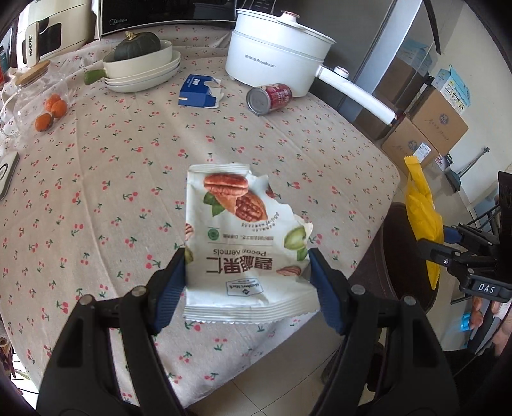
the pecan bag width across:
6.9 centimeters
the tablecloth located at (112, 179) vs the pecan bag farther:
the tablecloth
